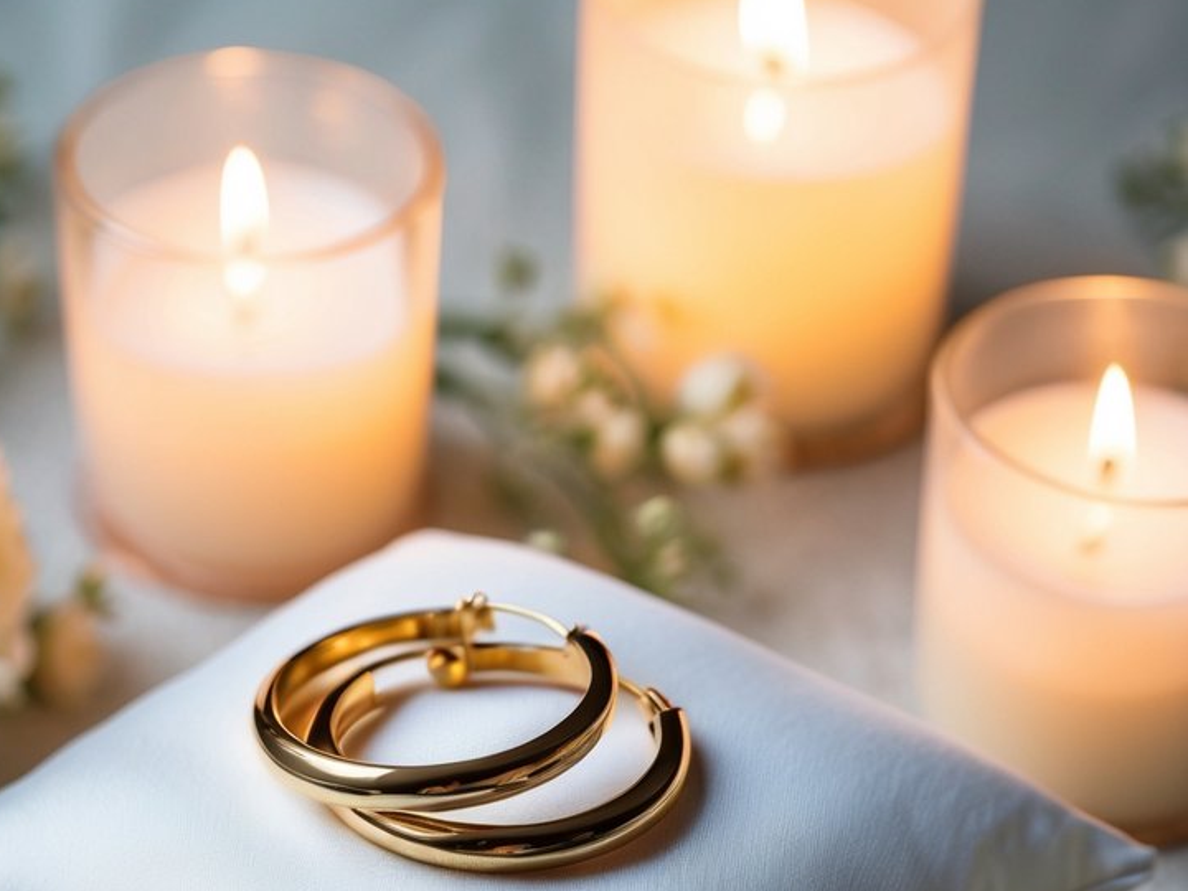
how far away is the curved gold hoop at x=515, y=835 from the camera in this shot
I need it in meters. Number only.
0.472

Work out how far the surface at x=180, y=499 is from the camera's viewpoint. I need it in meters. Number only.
0.584

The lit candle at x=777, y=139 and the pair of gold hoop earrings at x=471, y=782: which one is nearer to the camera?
pair of gold hoop earrings

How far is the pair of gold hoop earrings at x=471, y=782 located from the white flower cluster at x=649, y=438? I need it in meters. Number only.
0.154

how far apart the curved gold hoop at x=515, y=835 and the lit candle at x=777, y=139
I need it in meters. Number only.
0.176

